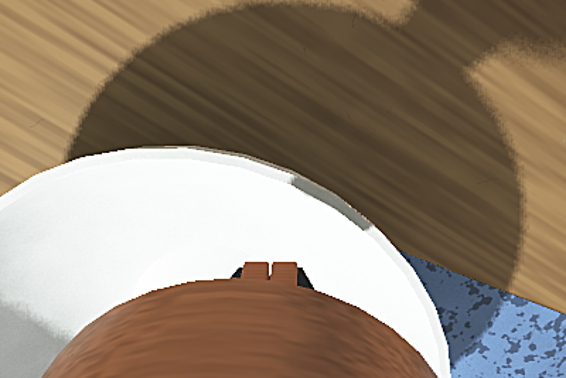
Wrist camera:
Input: how far left or right do the fingers have to go to be in line with the bowl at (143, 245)
Reply in plain English.
Output: 5.3 centimeters to the left, roughly.
Input: Is the spot at (129, 113) at a distance of less than 6 centimeters from the tips of the gripper fingers?
Output: No
Input: Which is closest to the gripper fingers — the spot at (252, 34) or the spot at (53, 3)? Reply in plain English.
Output: The closer one is the spot at (252, 34).
Input: Suppose you drive the end effector forward by 9 centimeters. Would you still come up short of the bowl?
Output: No
